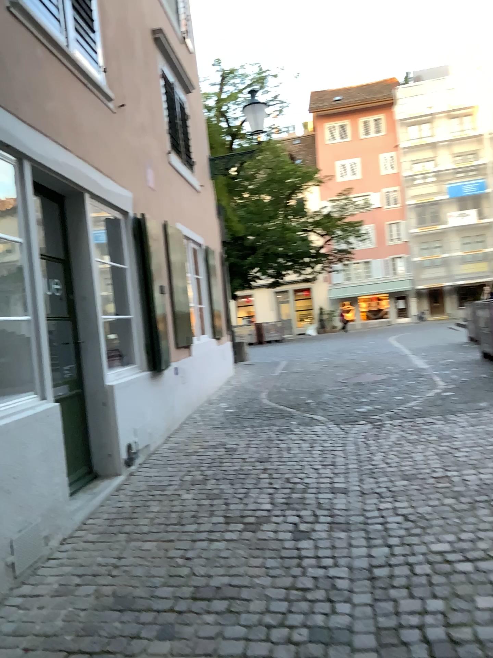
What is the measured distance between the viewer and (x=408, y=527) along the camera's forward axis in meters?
3.02

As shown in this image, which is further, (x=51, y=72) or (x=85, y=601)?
(x=51, y=72)

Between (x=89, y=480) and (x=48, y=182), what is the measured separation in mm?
2201

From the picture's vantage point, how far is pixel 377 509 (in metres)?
3.31

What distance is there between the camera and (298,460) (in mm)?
4434

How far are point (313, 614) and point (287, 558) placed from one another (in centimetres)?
55

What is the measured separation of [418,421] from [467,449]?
2.78 ft

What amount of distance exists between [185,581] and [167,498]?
3.89 ft

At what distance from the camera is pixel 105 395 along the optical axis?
4.26m

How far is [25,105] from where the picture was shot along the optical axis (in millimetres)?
3357

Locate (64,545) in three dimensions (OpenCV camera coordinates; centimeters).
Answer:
(-103, 127, 314)

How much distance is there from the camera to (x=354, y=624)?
2186mm

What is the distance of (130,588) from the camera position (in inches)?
104

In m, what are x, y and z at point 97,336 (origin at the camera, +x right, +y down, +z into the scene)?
(-1.15, 0.12, 4.29)

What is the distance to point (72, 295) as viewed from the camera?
4203 mm

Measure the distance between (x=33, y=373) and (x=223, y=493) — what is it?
152 cm

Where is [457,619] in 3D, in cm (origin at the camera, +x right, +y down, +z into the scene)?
(82, 115, 214)

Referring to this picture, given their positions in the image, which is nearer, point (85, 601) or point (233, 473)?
point (85, 601)

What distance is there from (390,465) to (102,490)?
83.1 inches

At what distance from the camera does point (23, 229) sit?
3289 mm
